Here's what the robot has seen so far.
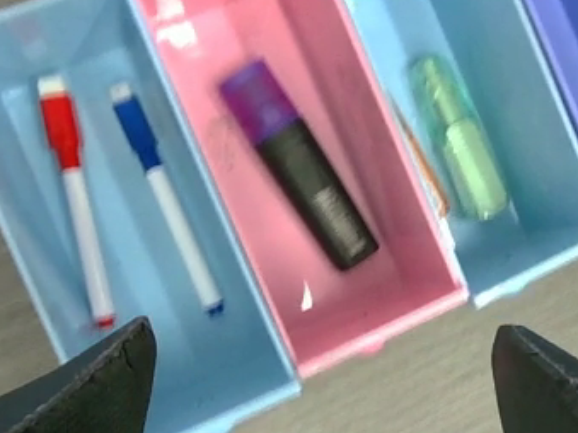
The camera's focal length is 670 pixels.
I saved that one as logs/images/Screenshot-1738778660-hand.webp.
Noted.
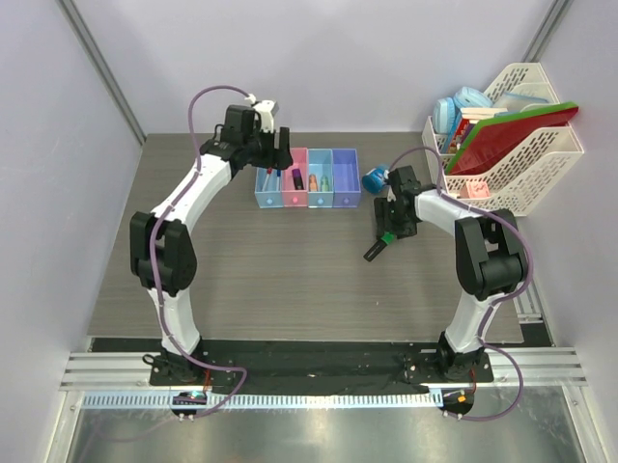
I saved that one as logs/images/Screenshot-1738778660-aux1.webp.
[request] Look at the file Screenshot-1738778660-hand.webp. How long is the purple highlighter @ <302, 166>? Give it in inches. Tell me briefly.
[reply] End to end, the purple highlighter @ <302, 166> spans about 4.1 inches.
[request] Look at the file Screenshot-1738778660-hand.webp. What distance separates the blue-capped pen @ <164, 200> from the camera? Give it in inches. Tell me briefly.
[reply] From the lens, the blue-capped pen @ <164, 200> is about 11.8 inches away.
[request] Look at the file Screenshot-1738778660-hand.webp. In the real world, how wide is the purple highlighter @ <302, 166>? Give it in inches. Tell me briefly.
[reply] The physical width of the purple highlighter @ <302, 166> comes out to 1.0 inches.
